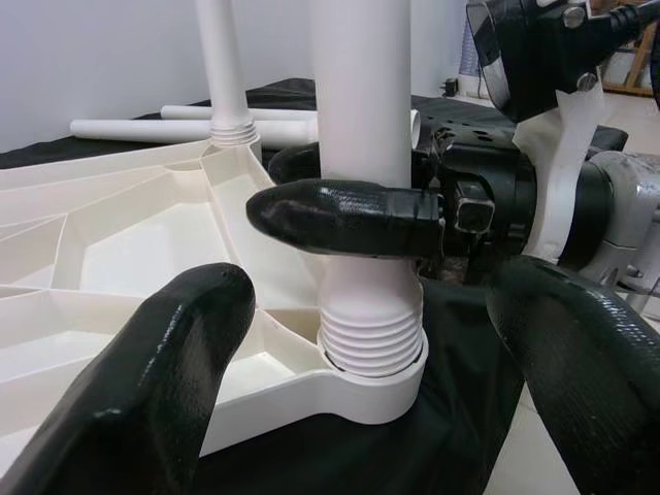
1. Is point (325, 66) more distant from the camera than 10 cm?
Yes.
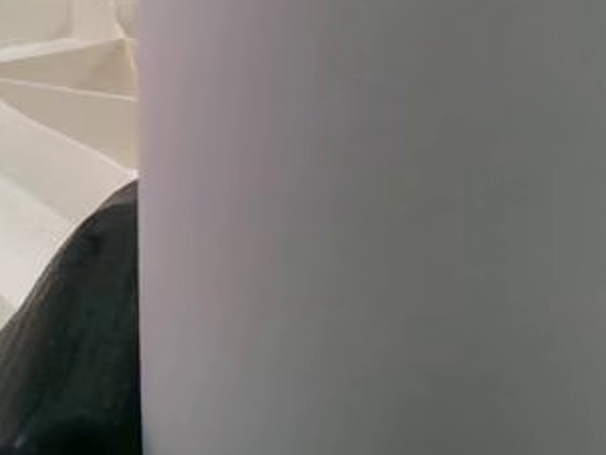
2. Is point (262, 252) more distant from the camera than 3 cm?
Yes.
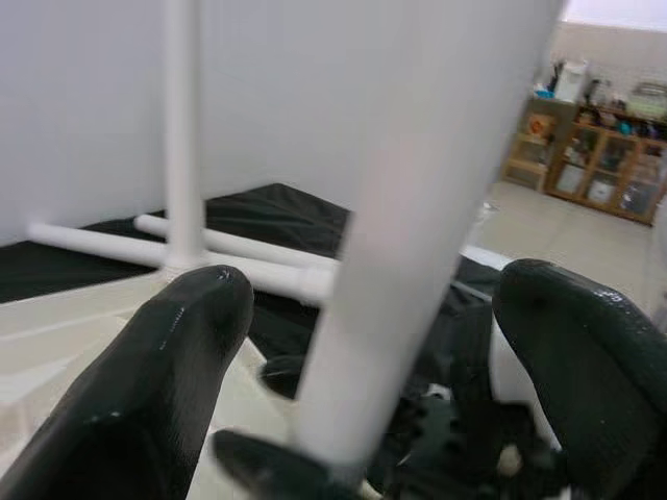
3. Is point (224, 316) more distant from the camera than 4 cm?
Yes.
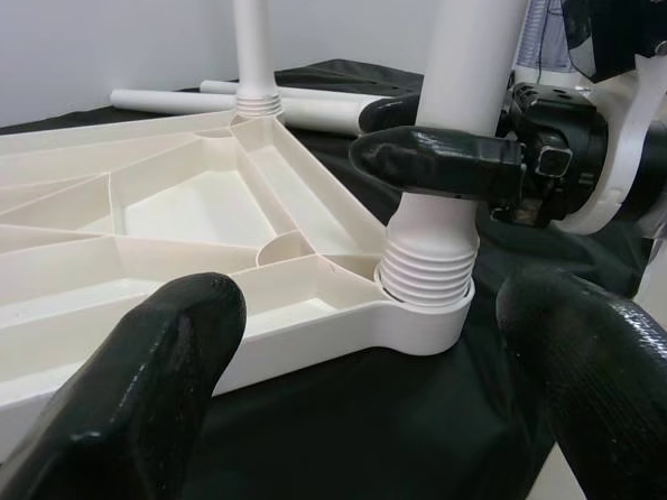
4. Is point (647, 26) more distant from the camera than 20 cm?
No.
